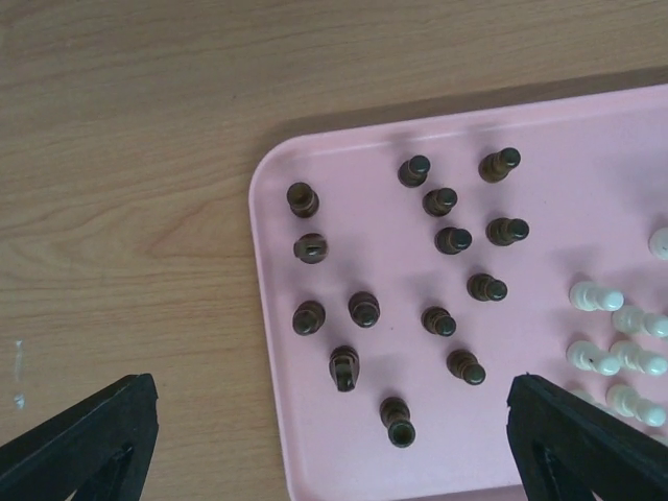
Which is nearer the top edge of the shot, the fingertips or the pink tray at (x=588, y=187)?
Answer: The pink tray at (x=588, y=187)
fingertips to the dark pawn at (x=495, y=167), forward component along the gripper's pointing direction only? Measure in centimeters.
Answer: 14.1 centimeters
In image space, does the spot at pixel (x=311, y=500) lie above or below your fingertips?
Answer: Below
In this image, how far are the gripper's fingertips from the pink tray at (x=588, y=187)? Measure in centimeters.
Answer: 20.9 centimeters
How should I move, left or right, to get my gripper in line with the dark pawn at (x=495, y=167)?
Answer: Right
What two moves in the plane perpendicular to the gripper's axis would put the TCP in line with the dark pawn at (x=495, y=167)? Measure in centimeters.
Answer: Right by 8.5 centimeters / up by 2.2 centimeters
